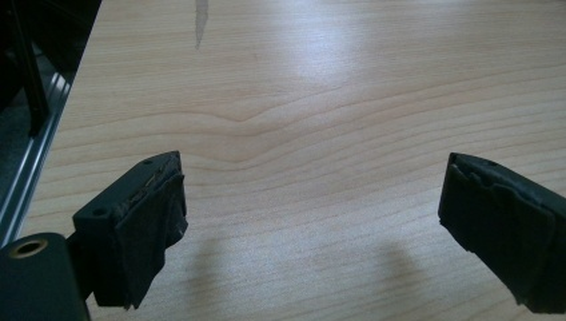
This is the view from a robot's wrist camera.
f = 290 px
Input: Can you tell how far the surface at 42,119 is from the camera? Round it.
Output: 93cm.
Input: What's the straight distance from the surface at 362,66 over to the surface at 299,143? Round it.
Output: 7cm.
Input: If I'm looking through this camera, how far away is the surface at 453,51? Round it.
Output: 18cm.
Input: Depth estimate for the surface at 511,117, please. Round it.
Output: 15cm.
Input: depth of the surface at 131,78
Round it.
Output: 17cm.
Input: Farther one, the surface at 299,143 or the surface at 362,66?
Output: The surface at 362,66.
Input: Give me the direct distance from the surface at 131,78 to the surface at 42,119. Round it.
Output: 103cm.
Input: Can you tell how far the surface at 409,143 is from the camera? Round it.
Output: 14cm.
